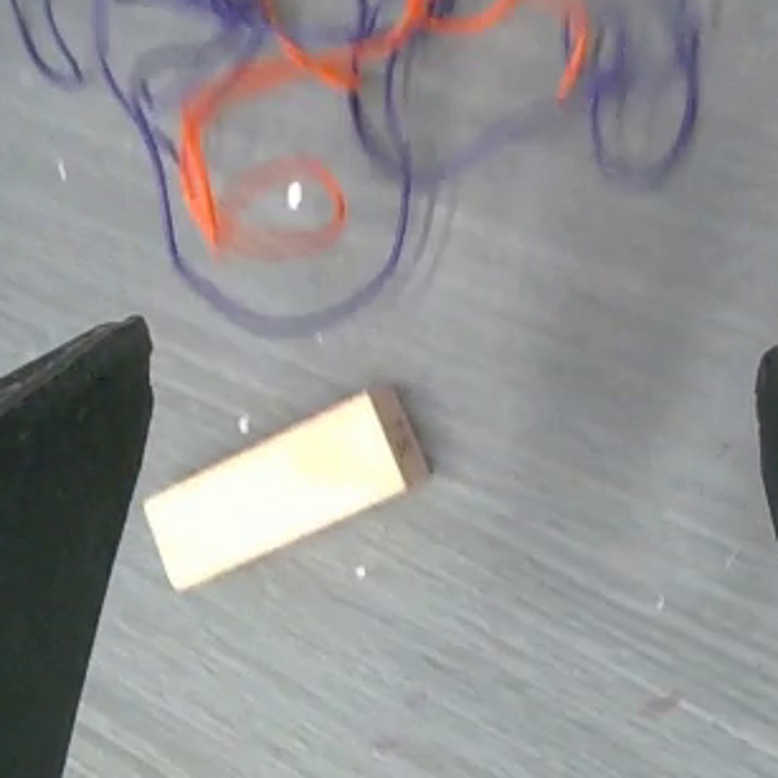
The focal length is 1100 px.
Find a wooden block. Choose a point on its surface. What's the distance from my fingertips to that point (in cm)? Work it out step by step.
Where the fingertips would meet: at (447, 358), depth ≈ 14.9 cm
Wooden block: at (340, 459), depth ≈ 26.3 cm
Forward = object depth - fingertip depth = 26.3 - 14.9 = 11.4 cm
Right of the fingertips ≈ -2.8 cm
Down from the fingertips ≈ 3.7 cm
Total distance = √(forward² + right² + down²) = √(11.4² + (-2.8)² + 3.7²) = 12.3 cm
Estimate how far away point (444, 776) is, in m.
0.27
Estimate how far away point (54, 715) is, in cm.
11.8
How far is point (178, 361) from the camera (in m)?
0.30
